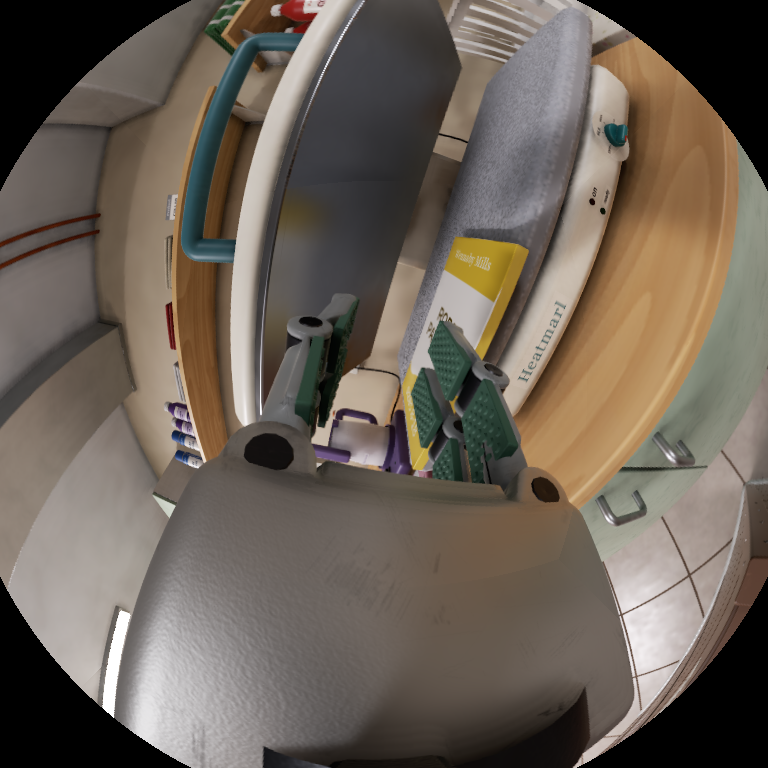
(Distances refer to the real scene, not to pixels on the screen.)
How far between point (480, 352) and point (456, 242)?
5.68 inches

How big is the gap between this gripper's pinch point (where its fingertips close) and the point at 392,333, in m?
0.652

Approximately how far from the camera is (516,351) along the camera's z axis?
19.4 cm

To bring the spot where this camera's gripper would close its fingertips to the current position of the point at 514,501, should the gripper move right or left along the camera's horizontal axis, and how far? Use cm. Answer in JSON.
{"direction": "right", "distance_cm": 2.3}

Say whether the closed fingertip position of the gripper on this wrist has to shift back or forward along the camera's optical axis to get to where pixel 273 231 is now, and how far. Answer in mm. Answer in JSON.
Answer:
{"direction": "forward", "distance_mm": 18}

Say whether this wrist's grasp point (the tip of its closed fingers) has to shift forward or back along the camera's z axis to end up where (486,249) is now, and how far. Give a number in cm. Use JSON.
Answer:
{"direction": "forward", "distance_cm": 3.5}

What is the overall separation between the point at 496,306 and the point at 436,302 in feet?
0.419

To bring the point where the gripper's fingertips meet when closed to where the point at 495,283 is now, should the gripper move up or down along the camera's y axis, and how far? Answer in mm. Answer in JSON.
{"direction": "up", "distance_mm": 55}

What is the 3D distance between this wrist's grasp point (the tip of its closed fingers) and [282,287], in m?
0.119

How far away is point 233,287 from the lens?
0.179m

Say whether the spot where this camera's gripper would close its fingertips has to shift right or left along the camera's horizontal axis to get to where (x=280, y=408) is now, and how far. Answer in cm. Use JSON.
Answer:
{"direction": "left", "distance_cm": 2.4}

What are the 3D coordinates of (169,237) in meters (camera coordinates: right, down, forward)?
(-0.530, -0.362, 0.410)

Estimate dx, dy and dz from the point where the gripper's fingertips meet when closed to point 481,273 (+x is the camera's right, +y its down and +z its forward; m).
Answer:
(0.069, -0.071, 0.040)

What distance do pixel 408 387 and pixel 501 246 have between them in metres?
0.198

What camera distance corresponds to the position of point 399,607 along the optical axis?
0.072 feet

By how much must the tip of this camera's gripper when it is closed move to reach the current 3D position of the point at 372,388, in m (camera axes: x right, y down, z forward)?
(-0.041, 0.025, 0.743)

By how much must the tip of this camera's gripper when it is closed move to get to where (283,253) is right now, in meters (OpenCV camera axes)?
(-0.076, -0.087, 0.037)

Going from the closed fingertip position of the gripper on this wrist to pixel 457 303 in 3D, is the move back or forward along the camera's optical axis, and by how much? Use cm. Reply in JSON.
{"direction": "forward", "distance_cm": 7.7}

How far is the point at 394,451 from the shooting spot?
580 mm

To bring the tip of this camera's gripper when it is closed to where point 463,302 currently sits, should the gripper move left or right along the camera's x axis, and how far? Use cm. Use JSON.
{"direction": "right", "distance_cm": 6.2}
